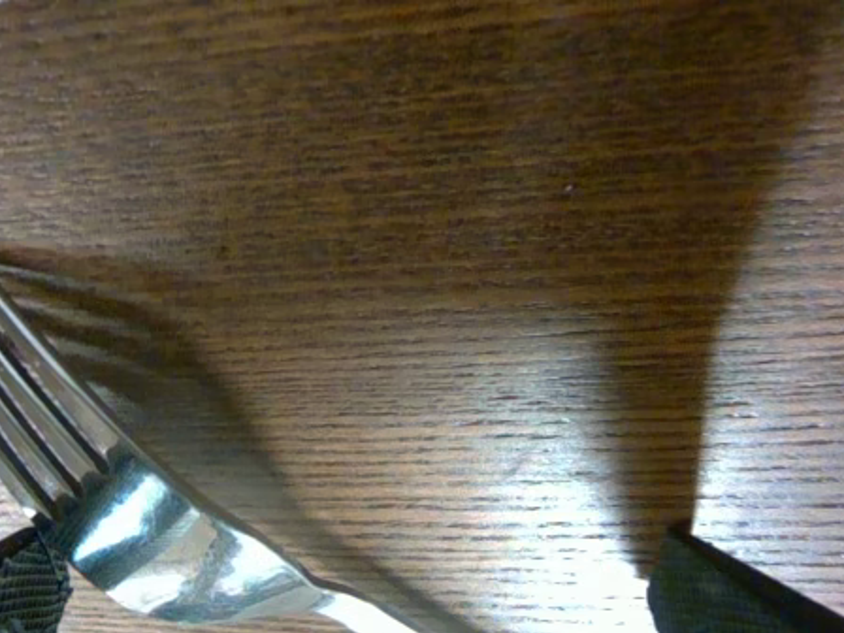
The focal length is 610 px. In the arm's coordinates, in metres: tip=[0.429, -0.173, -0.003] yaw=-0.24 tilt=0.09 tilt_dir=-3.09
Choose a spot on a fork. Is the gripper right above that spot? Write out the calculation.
Fork: pixel (159, 547)
Where the gripper would land: (354, 530)
Offset right in the image ≈ -0.025 m
Offset up in the image ≈ 0.009 m (as if seen from straight overhead; perspective puts the point's pixel below the landing spot)
Image right, in the arm's axes = (cos(yaw), sin(yaw)) = (cos(-0.24), sin(-0.24)) = (0.971, -0.238)
Image up, in the arm's axes = (-sin(yaw), cos(yaw)) = (0.238, 0.971)
Move = offset right · image right + offset up · image up = -0.025 · (0.971, -0.238) + 0.009 · (0.238, 0.971) = (-0.022, 0.015) m
Goal = tip + move = (0.429, -0.173) + (-0.022, 0.015) = (0.407, -0.158) m
Distance to move = √((-0.022)² + 0.015²) = 0.027 m
Lined up (within 0.02 m)? 0.027 ≥ 0.02, so no
